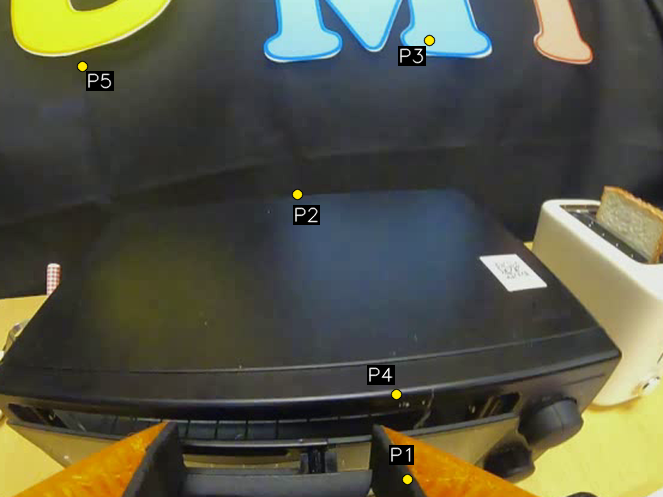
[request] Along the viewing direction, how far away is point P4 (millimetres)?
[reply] 138 millimeters.
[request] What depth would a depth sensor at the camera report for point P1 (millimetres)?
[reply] 96 millimeters.
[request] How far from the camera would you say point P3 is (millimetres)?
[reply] 542 millimeters.
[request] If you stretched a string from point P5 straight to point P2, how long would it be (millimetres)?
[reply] 424 millimeters.
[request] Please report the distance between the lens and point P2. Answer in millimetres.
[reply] 618 millimeters.
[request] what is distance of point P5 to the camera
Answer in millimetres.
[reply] 447 millimeters.
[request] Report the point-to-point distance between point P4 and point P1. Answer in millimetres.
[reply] 45 millimeters.
